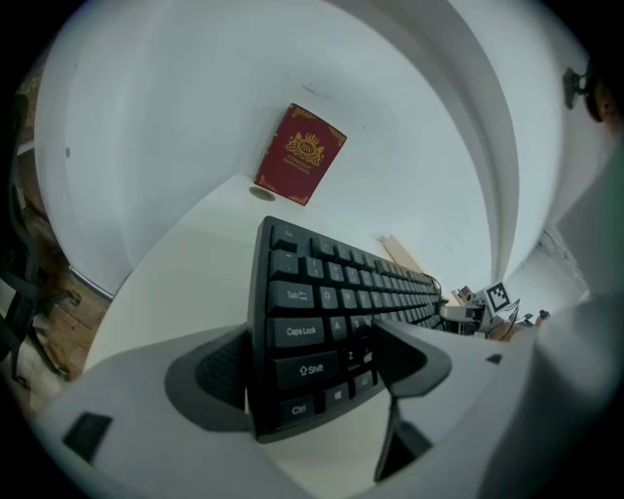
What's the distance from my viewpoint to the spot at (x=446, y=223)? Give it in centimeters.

About 59.1 centimeters

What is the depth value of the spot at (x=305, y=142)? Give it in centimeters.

About 30.5 centimeters

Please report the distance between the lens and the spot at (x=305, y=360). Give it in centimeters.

About 7.7 centimeters

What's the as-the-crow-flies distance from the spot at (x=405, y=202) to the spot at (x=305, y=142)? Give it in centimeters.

About 42.1 centimeters

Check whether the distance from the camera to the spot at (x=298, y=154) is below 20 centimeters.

No

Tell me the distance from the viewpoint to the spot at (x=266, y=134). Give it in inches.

About 12.1 inches

